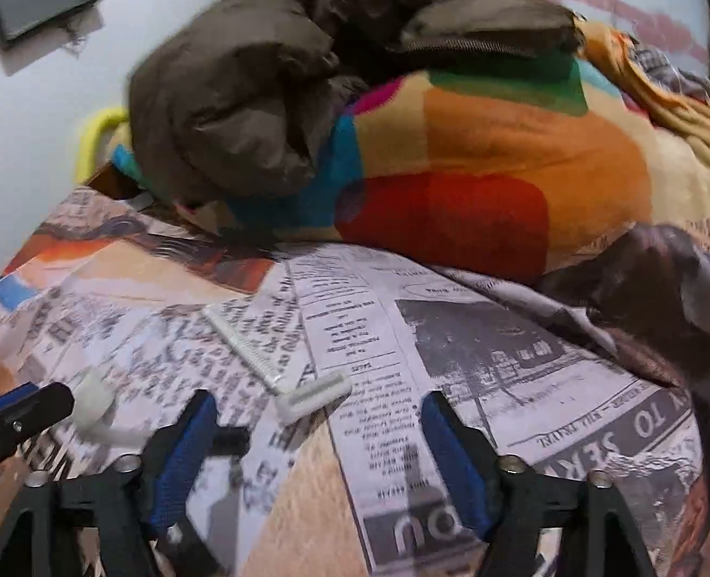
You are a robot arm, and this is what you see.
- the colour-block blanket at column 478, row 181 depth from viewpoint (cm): 22.6
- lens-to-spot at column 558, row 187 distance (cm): 20.1
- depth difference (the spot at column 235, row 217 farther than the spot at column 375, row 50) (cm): 8.3
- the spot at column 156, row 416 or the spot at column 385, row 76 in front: spot at column 156, row 416
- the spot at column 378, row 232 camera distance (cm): 27.4
